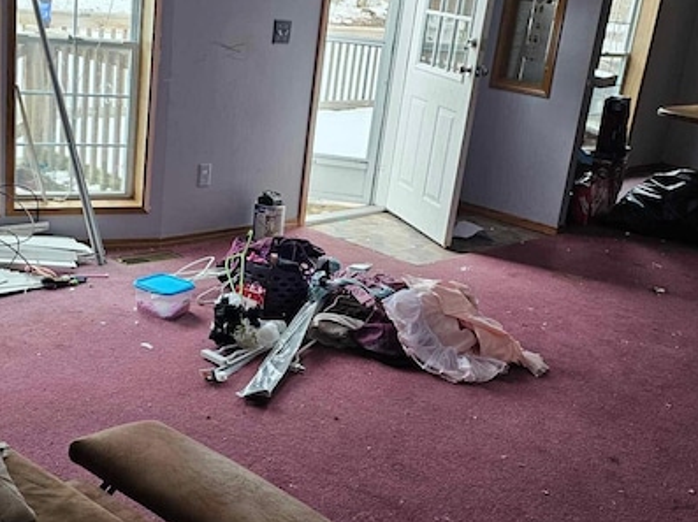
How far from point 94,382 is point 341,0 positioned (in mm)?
4706

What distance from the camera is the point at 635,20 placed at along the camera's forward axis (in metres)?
7.63

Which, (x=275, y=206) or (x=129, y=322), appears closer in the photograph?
(x=129, y=322)

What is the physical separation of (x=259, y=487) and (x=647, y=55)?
686 cm

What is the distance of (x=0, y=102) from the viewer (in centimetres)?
383

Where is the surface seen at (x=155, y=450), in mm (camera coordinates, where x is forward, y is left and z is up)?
(1679, 367, -360)

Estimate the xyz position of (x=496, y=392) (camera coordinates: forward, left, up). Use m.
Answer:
(3.27, -0.53, -0.47)

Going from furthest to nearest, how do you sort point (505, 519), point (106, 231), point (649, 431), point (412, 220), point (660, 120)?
1. point (660, 120)
2. point (412, 220)
3. point (106, 231)
4. point (649, 431)
5. point (505, 519)

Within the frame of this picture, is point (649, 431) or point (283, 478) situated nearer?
point (283, 478)

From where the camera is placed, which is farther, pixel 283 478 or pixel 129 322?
pixel 129 322

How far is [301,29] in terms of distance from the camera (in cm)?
468

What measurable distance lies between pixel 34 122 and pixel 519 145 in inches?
118

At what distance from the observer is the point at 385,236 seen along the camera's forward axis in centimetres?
519

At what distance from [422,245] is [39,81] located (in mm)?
2225

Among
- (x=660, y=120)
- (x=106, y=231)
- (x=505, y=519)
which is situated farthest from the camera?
(x=660, y=120)

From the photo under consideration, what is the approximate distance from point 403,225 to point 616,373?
82.6 inches

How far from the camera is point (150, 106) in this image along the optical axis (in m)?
4.22

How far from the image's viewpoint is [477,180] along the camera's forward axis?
602 cm

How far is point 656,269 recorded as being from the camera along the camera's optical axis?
5.08 metres

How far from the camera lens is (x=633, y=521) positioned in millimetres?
2569

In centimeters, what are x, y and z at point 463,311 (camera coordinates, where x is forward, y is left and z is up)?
(353, -44, -20)

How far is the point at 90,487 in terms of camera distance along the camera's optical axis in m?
1.73

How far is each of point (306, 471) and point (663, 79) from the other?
6.49 meters
